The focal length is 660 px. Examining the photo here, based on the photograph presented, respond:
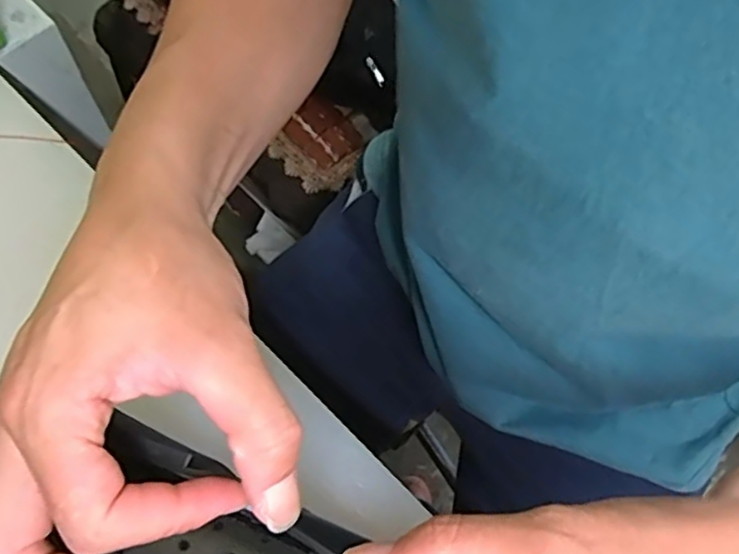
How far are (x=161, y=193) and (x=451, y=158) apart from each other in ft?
0.416

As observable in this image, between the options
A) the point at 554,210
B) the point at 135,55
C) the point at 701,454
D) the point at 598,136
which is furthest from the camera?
the point at 135,55

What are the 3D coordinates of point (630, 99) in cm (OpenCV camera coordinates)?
(8.9, -6.0, 22.5)

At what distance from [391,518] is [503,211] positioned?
0.482 feet

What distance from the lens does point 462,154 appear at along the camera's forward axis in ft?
0.955

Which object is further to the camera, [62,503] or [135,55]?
[135,55]

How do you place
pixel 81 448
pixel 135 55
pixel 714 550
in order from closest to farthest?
pixel 714 550 < pixel 81 448 < pixel 135 55

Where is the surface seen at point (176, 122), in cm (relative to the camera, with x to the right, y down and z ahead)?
(-7.3, -5.9, 26.1)

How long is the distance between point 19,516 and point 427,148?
0.220 m

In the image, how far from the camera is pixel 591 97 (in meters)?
0.233

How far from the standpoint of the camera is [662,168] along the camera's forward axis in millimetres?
232

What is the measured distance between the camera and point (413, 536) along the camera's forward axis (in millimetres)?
211

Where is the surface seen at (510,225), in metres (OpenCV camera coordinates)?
(0.064, -0.022, 0.292)

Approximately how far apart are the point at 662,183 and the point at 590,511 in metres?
0.119

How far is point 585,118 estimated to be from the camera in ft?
0.782

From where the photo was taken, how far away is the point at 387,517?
290mm

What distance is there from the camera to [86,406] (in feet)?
0.694

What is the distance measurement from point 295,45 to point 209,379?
185mm

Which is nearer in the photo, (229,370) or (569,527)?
(569,527)

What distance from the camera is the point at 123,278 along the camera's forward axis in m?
0.221

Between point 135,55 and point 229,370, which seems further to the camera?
point 135,55

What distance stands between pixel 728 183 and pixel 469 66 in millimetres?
105

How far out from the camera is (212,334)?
0.221 m
